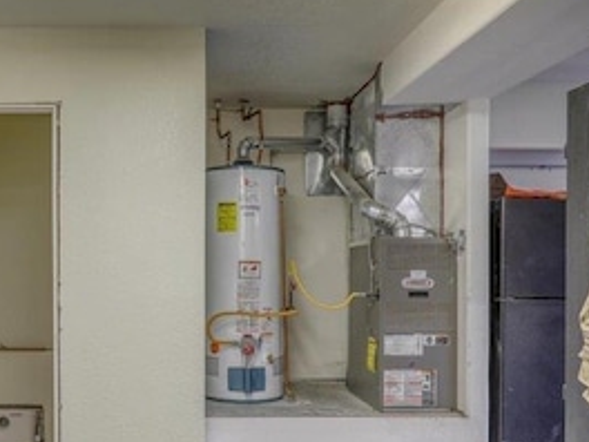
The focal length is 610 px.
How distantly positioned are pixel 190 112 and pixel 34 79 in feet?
2.60

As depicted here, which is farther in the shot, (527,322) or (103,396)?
(527,322)

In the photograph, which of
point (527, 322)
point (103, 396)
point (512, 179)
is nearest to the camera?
point (103, 396)

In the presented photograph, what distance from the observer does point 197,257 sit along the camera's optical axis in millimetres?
2994

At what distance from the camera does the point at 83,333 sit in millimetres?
2868

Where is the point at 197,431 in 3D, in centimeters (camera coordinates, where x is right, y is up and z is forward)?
(-50, -105, 293)

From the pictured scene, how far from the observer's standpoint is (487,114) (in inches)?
155

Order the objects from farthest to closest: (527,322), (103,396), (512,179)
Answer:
(512,179) > (527,322) > (103,396)

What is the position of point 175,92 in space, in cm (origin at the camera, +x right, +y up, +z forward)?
(-61, 63, 304)

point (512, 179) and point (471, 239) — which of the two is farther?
point (512, 179)

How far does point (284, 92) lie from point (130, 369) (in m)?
2.25

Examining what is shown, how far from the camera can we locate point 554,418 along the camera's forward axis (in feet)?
12.6

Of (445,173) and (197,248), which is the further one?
(445,173)

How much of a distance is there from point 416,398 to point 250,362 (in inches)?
39.2

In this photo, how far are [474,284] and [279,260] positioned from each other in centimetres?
116

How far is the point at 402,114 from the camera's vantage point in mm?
4119

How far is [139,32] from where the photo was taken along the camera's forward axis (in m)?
3.02

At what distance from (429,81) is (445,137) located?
31.8 inches

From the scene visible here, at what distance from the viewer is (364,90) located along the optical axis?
13.9 feet

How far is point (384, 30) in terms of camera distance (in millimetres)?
3268

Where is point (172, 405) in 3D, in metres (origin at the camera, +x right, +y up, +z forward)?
(-0.62, -0.92, 2.92)

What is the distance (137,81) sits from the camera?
9.86ft

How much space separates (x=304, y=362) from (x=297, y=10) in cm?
261
